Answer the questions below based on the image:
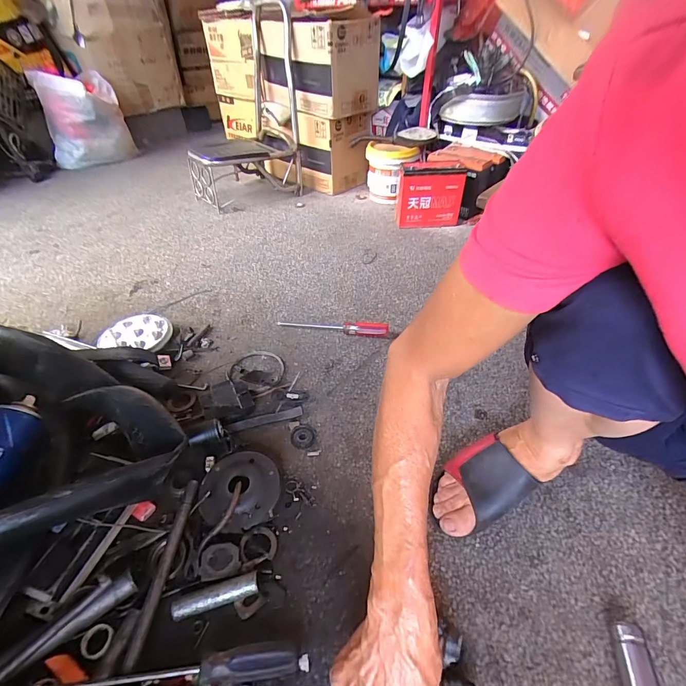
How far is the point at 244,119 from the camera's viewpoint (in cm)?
137.1

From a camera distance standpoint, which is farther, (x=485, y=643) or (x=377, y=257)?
(x=377, y=257)

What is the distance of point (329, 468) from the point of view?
522mm

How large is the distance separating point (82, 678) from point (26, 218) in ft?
4.249

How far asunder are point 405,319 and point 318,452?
14.34 inches

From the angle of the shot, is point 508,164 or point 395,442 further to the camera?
point 508,164

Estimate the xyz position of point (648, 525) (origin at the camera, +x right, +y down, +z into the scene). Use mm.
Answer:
(392, 234, 460)

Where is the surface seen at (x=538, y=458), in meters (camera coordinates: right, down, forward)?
(0.237, 0.141, 0.435)

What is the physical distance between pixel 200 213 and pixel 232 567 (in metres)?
1.086

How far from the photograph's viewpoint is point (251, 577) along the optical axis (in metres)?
0.398

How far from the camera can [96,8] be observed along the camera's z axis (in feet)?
3.945

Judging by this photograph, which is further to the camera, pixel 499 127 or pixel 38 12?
pixel 38 12

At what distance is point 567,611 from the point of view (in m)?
0.397

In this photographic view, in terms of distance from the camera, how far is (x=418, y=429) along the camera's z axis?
0.307m

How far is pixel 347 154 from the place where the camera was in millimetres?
1226

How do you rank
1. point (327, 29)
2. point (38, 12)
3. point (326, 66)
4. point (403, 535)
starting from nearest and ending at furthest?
point (403, 535)
point (327, 29)
point (326, 66)
point (38, 12)

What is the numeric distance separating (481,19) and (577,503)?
4.221 feet

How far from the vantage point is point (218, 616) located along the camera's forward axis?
390 millimetres

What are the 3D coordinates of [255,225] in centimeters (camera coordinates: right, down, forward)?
(-27.2, -36.5, 111.2)

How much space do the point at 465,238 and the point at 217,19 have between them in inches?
37.10

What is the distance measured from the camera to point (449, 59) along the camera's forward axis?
42.24 inches

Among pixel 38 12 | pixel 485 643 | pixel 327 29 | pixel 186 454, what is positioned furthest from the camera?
pixel 38 12

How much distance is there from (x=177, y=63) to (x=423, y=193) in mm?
1295
